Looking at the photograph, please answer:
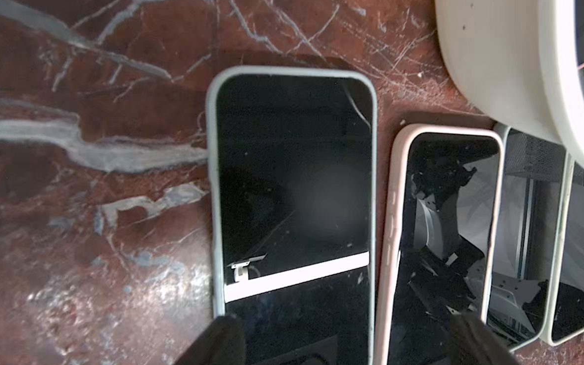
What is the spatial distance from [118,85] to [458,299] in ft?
0.649

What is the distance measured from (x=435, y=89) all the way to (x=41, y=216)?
17.5cm

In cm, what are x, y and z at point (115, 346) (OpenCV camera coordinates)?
(-6.4, 5.6, 14.4)

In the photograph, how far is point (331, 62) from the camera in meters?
0.147

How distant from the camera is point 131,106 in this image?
127 mm

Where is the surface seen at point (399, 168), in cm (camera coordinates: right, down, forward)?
(5.4, -0.7, 16.2)

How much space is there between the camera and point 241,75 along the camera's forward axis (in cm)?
12.8

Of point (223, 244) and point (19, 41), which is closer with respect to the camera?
point (19, 41)

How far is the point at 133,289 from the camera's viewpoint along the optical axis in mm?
142

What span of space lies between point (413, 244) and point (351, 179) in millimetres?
52

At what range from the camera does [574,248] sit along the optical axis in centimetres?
23.0

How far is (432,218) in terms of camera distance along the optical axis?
174 mm

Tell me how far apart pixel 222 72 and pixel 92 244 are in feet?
0.239

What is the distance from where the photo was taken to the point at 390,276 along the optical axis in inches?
6.77

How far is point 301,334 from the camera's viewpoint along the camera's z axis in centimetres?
16.4

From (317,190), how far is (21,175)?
0.101 m

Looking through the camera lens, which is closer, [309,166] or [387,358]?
[309,166]

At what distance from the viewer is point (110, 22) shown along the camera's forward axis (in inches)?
4.66

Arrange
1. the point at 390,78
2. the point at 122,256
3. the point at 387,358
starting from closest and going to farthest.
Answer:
1. the point at 122,256
2. the point at 390,78
3. the point at 387,358

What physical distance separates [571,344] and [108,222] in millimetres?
364

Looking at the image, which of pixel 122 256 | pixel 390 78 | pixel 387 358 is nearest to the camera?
pixel 122 256

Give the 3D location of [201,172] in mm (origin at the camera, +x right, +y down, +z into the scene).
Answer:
(-35, -4, 141)

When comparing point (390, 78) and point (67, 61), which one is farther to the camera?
point (390, 78)
